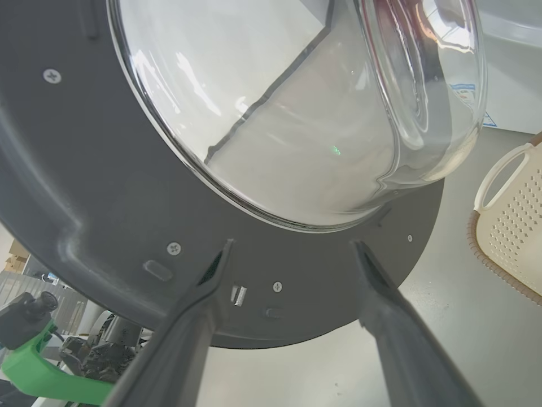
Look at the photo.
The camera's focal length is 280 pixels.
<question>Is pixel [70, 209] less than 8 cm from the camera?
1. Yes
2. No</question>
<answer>2.</answer>
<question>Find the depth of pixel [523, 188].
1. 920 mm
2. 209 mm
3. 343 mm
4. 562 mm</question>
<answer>3.</answer>
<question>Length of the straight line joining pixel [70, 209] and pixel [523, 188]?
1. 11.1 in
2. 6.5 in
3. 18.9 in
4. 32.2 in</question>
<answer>3.</answer>
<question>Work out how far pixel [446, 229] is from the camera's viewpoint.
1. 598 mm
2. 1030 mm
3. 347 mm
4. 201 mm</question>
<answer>1.</answer>
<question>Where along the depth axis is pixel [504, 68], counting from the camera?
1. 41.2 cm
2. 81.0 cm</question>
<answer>1.</answer>
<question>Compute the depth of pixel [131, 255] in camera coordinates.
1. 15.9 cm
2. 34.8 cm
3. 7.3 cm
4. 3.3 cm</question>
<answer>1.</answer>
